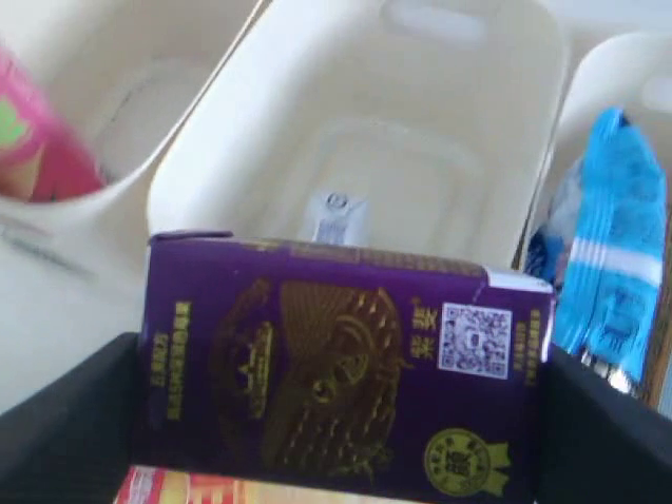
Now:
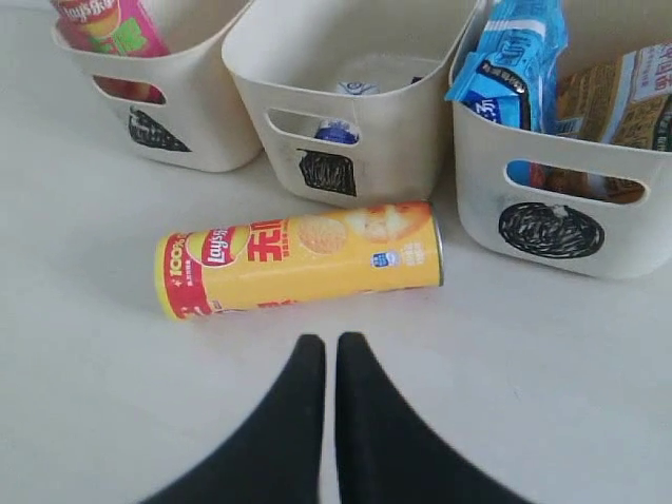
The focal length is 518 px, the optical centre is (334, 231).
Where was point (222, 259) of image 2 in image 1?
out of view
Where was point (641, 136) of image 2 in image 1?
out of view
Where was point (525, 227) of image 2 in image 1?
hidden
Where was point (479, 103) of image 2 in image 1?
hidden
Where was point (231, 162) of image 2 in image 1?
hidden
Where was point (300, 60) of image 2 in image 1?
[262, 154]
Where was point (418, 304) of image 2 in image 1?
out of view
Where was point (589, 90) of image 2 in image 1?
hidden
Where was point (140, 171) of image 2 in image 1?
[23, 267]
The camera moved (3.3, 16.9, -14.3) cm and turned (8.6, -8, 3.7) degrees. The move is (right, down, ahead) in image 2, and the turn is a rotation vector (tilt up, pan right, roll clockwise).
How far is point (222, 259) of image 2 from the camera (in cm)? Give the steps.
In image 1: out of view, so can't triangulate
Estimated depth ≈ 38.7 cm
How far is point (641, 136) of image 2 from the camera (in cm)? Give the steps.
In image 1: out of view, so can't triangulate
Estimated depth ≈ 36.5 cm
